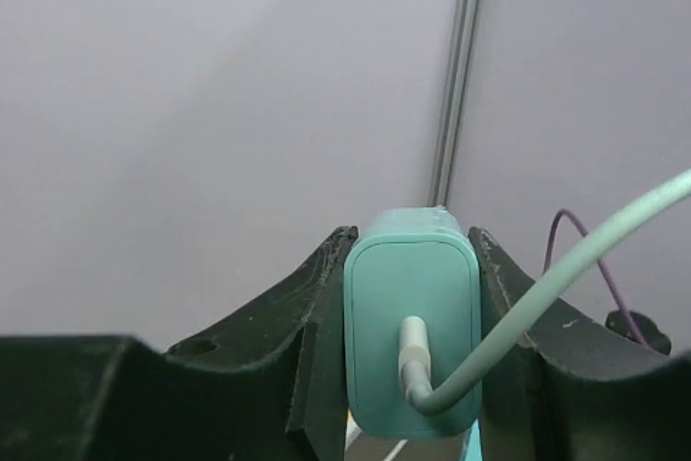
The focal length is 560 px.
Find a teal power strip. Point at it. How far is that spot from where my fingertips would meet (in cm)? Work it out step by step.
Where the fingertips would meet: pixel (412, 242), depth ≈ 14.9 cm
Teal power strip: pixel (412, 265), depth ≈ 11.1 cm
Forward = object depth − fingertip depth = 11.1 − 14.9 = -3.8 cm
Right of the fingertips ≈ 0.0 cm
Down from the fingertips ≈ 0.0 cm
Straight-line distance = √(forward² + right² + down²) = √((-3.8)² + 0.0² + 0.0²) = 3.8 cm
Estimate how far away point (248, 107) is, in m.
0.712
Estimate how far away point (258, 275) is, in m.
0.845
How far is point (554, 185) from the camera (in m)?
0.926
